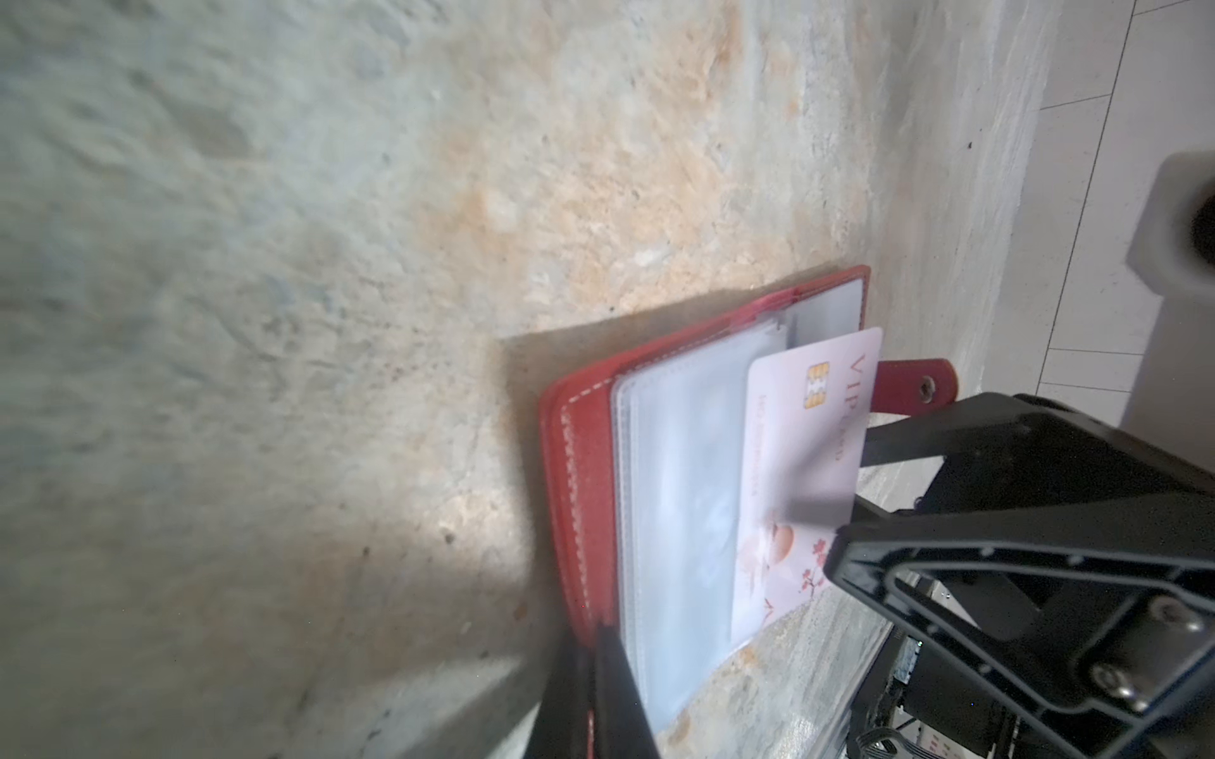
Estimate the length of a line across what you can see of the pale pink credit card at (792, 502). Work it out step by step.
Physical size: about 8.8 cm
Edge pixels: (775, 621), (817, 342)
Size in pixels = sqrt((817 - 775)^2 + (621 - 342)^2) = 282 px
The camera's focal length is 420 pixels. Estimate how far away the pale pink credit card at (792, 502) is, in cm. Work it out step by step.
Distance from the camera = focal length * physical size / size in pixels = 420 * 8.8 / 282 = 13.1 cm
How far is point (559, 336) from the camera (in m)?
0.076
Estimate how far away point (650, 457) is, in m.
0.090
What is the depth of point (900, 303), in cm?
22.1
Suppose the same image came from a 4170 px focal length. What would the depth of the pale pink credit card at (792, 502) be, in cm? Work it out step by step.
Distance from the camera = focal length * physical size / size in pixels = 4170 * 8.8 / 282 = 130.1 cm
